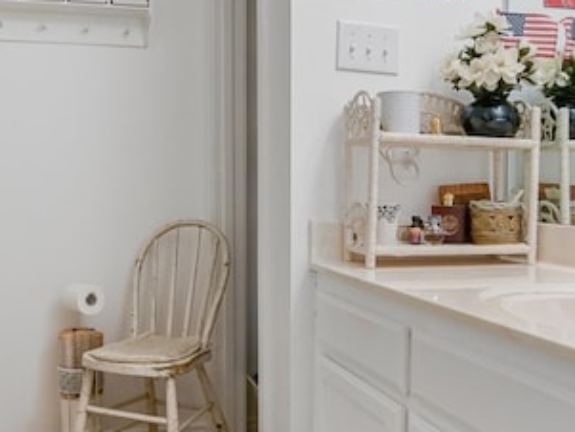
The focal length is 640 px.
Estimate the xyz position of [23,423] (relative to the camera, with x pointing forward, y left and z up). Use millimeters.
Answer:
(2426, 999, -782)

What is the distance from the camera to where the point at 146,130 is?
2521 mm

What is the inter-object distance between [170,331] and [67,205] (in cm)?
63

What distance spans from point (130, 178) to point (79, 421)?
919 millimetres

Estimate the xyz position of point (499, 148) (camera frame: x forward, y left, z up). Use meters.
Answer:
(1.61, -0.52, 0.17)

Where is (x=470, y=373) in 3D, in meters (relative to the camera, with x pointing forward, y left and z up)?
(1.01, -0.28, -0.24)

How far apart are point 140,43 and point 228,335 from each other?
1.20 metres

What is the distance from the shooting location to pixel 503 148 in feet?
5.27

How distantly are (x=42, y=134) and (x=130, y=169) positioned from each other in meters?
0.35

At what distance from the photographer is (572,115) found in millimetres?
1663

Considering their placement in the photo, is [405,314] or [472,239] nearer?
[405,314]

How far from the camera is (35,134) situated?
2.40 m

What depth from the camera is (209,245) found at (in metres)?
2.56

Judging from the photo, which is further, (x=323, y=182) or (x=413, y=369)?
(x=323, y=182)

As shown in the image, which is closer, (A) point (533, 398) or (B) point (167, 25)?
(A) point (533, 398)

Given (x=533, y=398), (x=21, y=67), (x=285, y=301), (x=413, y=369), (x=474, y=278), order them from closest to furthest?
(x=533, y=398) → (x=413, y=369) → (x=474, y=278) → (x=285, y=301) → (x=21, y=67)

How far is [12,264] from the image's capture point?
7.89 ft

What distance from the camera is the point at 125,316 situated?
2530 millimetres

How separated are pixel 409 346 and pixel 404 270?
1.10 feet

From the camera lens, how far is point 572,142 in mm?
1663

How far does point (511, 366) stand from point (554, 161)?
978mm

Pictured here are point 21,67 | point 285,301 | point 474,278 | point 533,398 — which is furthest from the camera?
point 21,67

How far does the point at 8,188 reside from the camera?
2.39 m
